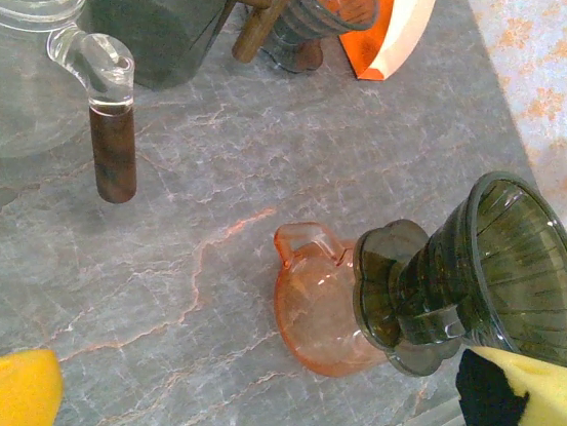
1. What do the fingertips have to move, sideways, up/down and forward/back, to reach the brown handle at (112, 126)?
70 millimetres left, then 28 millimetres up, then 122 millimetres forward.
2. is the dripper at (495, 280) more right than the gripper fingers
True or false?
True.
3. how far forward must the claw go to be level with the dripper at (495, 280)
~131 millimetres.
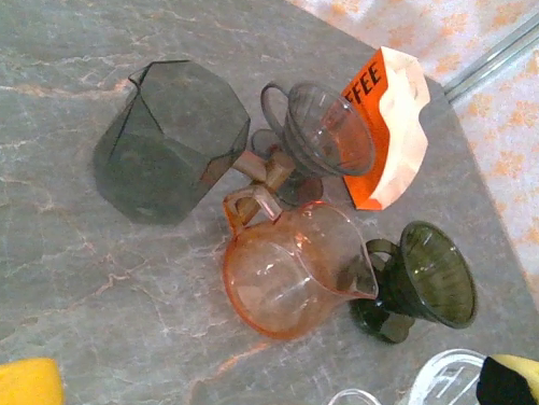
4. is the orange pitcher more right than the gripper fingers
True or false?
True.
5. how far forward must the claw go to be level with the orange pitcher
~275 millimetres.
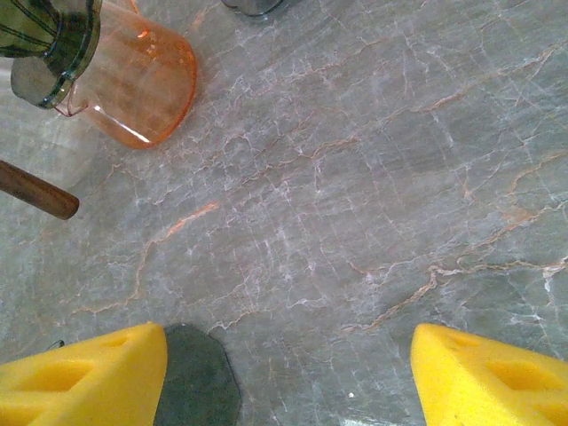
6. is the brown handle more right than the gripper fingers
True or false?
False.
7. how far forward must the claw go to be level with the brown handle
~177 millimetres.
